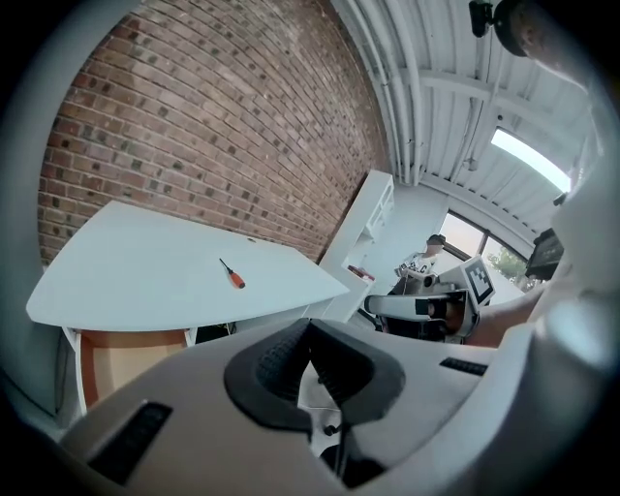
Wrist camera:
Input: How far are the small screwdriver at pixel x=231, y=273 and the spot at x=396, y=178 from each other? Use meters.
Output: Roughly 3.376 meters
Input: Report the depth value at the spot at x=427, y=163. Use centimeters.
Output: Roughly 207.3 centimeters
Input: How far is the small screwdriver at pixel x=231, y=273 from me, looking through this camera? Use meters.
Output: Roughly 0.415 meters
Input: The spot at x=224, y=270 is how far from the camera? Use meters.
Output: Roughly 0.435 meters
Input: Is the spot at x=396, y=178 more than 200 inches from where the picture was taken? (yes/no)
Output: No
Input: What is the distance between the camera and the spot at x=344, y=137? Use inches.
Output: Roughly 43.6 inches
